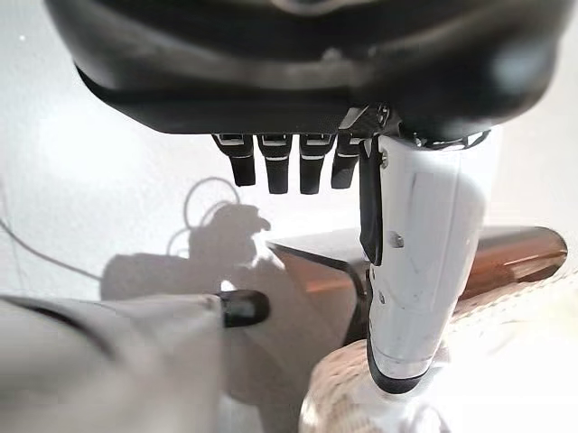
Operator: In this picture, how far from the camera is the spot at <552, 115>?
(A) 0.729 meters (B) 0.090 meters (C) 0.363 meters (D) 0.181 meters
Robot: (A)
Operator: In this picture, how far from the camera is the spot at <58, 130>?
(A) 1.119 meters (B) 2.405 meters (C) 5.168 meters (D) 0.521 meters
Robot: (D)
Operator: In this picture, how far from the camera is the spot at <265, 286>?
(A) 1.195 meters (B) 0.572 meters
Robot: (B)
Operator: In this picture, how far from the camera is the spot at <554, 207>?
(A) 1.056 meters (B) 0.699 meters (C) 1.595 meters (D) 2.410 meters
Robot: (B)
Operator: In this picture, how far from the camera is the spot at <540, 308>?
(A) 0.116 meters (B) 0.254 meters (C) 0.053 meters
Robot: (B)
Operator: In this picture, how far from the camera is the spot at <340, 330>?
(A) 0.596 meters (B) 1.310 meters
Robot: (A)
